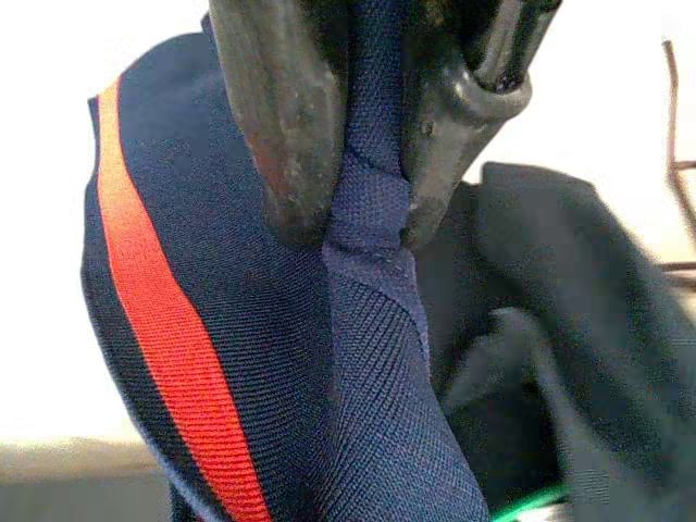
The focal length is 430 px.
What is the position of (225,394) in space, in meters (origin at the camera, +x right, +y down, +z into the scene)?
(-0.024, 0.025, 0.085)

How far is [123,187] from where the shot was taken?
12.1cm

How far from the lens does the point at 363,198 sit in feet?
0.239

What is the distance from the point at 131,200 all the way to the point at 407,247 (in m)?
0.078

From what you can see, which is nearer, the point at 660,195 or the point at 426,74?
the point at 426,74

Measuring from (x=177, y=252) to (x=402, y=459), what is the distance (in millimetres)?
71

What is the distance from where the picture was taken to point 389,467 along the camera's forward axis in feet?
0.232

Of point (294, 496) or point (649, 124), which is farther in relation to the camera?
point (649, 124)

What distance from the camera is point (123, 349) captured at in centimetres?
9.5

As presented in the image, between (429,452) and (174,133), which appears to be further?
(174,133)

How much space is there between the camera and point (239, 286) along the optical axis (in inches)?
3.84

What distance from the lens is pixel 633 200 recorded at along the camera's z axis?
964 mm

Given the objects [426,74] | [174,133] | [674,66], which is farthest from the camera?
[674,66]

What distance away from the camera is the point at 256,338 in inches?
3.57

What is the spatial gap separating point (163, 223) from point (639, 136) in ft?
3.361

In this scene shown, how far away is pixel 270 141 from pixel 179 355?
0.053m

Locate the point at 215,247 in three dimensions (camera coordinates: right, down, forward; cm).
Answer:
(-3.2, -0.5, 10.5)

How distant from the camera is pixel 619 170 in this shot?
915mm

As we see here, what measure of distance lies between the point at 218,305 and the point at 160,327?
0.045 ft

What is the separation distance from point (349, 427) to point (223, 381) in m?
0.028

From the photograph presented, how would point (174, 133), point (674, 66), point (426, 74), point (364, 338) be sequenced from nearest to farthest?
point (426, 74), point (364, 338), point (174, 133), point (674, 66)

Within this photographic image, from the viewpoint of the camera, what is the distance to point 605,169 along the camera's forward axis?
0.908 meters

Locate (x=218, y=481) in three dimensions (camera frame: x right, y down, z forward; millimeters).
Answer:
(-24, 39, 78)
